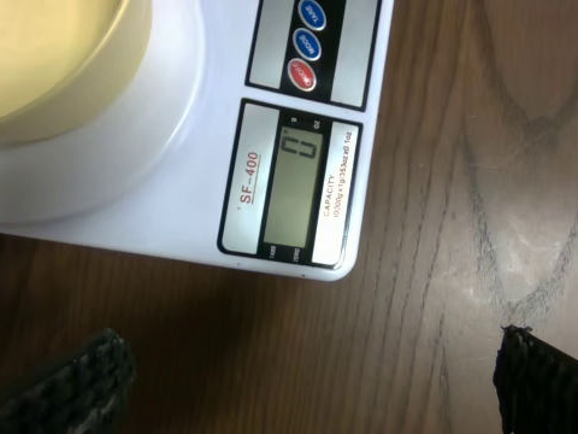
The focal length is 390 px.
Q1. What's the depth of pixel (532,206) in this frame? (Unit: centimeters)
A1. 19.2

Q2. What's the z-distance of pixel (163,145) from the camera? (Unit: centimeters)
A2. 16.3

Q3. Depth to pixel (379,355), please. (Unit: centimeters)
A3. 18.7

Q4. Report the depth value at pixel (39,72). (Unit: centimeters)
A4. 15.9

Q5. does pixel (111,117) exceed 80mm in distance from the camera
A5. yes

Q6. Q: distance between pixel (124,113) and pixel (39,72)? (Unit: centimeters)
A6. 3.7

